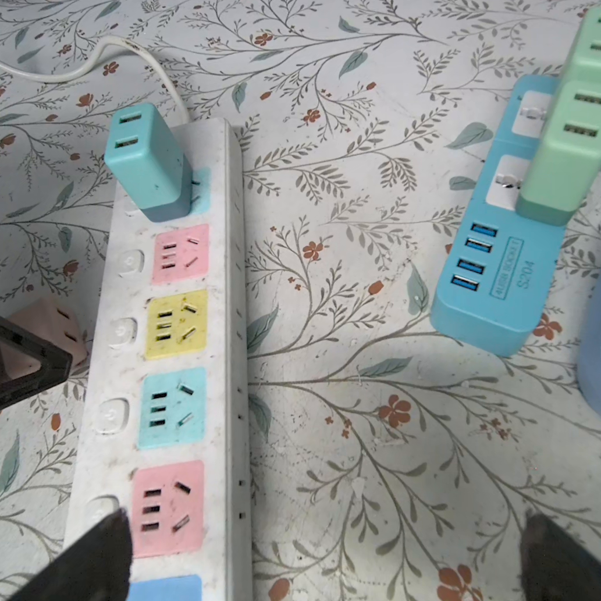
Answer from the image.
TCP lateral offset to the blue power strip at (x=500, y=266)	right by 9 cm
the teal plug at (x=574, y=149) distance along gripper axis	11 cm
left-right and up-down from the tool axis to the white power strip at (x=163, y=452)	left by 7 cm, then down by 5 cm
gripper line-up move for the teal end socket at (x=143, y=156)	left by 9 cm, then up by 6 cm
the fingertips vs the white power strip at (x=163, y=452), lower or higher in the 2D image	lower
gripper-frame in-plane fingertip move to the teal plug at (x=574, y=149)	right by 10 cm, then up by 7 cm
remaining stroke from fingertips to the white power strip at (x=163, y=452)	7 cm
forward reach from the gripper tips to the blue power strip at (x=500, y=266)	12 cm
